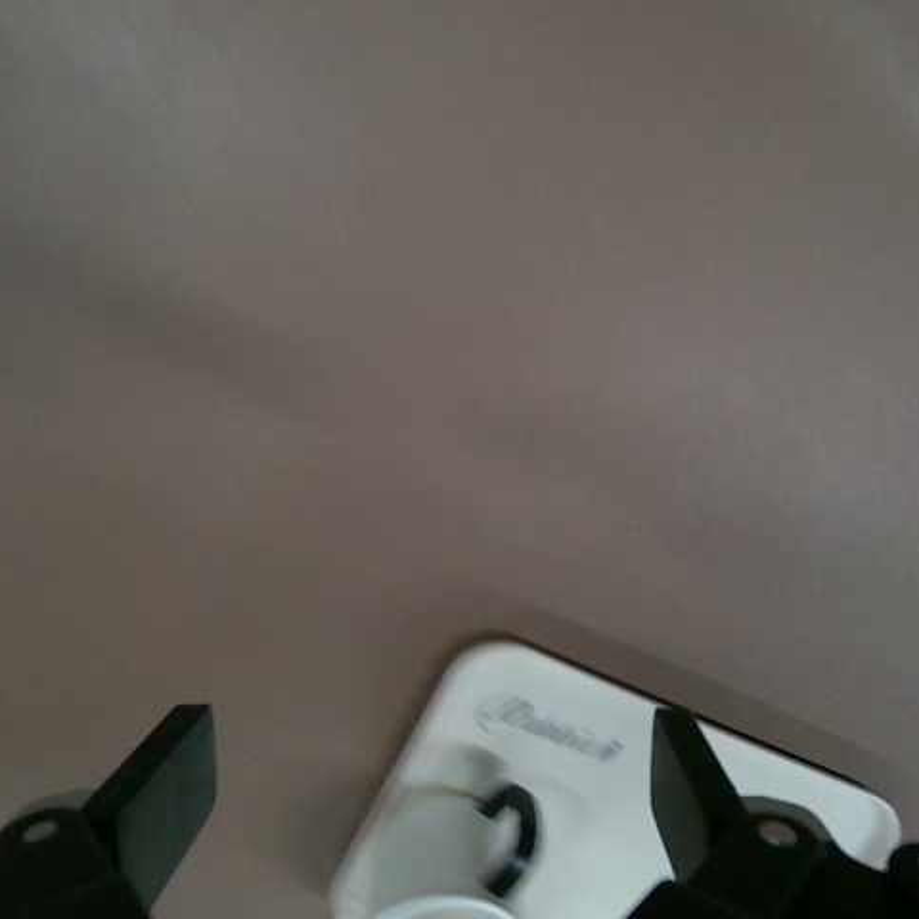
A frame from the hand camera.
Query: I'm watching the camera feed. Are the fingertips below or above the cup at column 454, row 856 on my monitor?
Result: Above.
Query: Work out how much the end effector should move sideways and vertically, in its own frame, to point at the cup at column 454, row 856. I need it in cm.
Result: Left by 0.3 centimeters, then down by 16.1 centimeters.
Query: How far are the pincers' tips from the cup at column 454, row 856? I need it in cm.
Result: 26.3 centimeters.
